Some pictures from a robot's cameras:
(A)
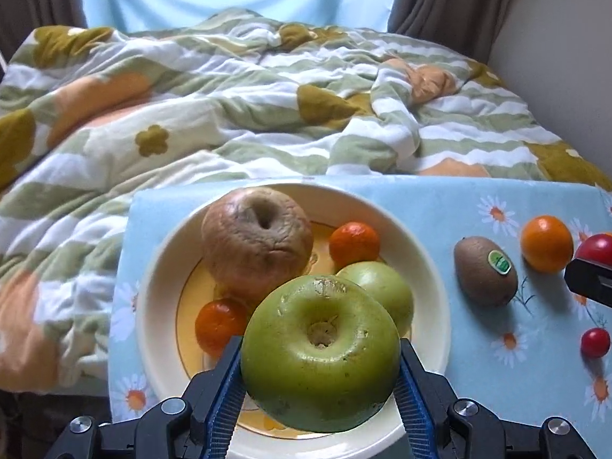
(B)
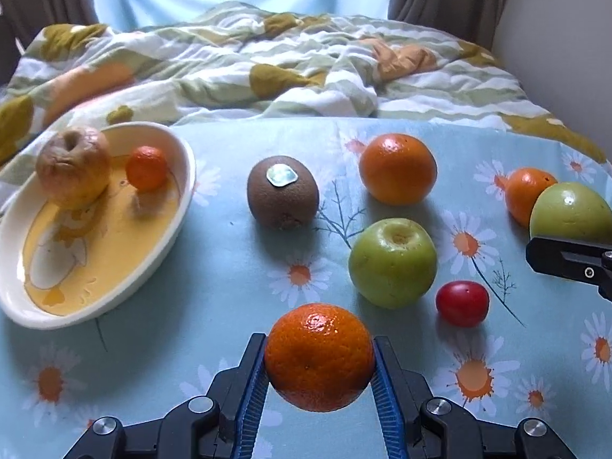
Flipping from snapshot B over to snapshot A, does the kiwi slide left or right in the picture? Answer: right
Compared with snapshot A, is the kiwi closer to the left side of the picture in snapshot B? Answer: yes
